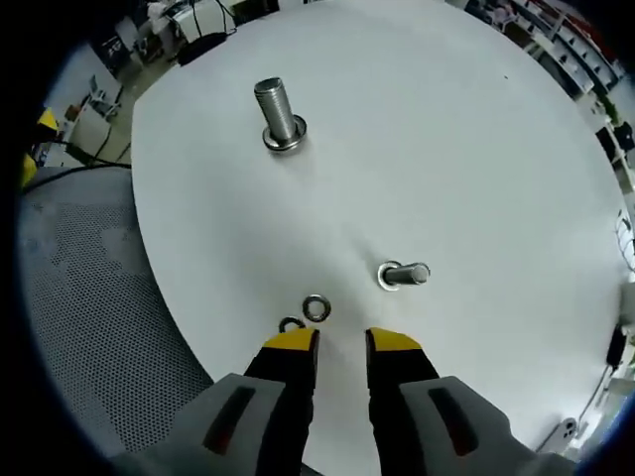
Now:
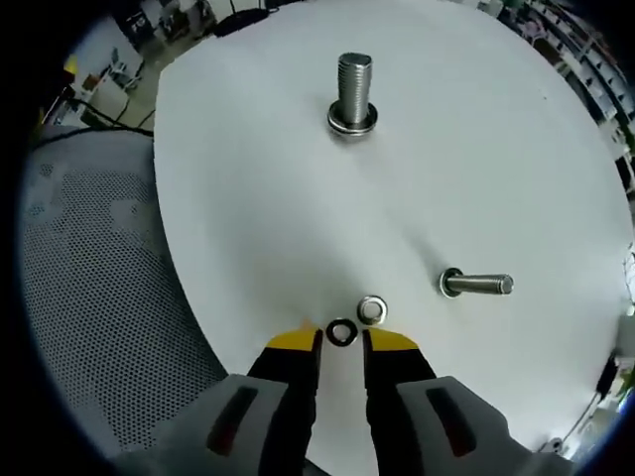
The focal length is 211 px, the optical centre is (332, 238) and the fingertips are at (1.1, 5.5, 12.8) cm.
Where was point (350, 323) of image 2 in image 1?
[298, 321]
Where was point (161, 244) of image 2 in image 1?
[146, 266]
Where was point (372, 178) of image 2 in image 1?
[306, 185]
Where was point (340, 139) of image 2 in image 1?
[276, 154]
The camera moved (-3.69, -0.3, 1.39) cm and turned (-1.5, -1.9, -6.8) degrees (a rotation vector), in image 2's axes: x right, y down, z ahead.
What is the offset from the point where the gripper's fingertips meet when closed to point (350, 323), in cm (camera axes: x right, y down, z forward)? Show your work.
In image 1: (298, 321)
Lens distortion: too large to triangulate
Depth by eye ≈ 12.4 cm
Right of the camera ≈ 1.1 cm
Down from the camera ≈ 5.4 cm
Offset = (right, down, depth) - fingertips = (1.1, 5.4, 12.4) - (1.1, 5.5, 12.8) = (0.0, -0.1, -0.4) cm
If I closed now, would that point be between the fingertips? yes
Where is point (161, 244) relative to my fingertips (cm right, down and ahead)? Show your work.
In image 1: (146, 266)
Lens distortion: too large to triangulate
Depth by eye ≈ 14.7 cm
Right of the camera ≈ -16.0 cm
Down from the camera ≈ 0.6 cm
Offset = (right, down, depth) - fingertips = (-16.0, 0.6, 14.7) - (1.1, 5.5, 12.8) = (-17.1, -4.9, 1.9) cm
If I closed now, would that point be between the fingertips? no
